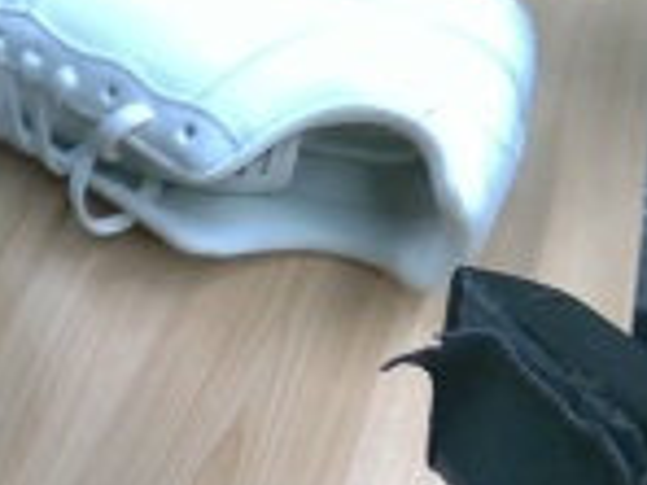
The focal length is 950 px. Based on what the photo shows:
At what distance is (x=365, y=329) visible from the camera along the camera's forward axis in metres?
0.354

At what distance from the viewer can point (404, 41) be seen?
33.0cm

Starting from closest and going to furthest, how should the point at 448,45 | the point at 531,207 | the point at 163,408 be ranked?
1. the point at 163,408
2. the point at 448,45
3. the point at 531,207

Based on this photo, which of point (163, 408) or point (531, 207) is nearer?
point (163, 408)

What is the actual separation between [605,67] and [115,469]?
0.302 meters

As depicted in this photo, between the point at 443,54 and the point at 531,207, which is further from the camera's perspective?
the point at 531,207

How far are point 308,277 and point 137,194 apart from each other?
0.243ft

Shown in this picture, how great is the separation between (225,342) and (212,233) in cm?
3.9

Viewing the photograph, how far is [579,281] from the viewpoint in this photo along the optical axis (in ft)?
1.277

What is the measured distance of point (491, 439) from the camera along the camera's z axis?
102 millimetres

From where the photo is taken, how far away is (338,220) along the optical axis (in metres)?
0.358

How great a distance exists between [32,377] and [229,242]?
8.5 centimetres

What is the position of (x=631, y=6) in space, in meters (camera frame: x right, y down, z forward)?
(0.142, -0.111, 0.513)

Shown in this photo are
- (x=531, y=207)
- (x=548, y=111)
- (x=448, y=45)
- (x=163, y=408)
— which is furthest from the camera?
(x=548, y=111)

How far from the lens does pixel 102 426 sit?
306 millimetres

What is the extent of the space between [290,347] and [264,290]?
2.6 cm

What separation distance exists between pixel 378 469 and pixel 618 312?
119mm

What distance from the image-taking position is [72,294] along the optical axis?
339mm

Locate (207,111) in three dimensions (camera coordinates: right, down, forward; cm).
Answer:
(-3.7, -4.1, 30.5)

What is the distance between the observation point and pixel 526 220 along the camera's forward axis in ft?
1.330

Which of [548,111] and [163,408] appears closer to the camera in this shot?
[163,408]

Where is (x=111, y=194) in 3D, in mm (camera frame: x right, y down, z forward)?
(-75, -17, 333)

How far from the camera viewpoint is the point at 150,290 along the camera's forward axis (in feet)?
1.139
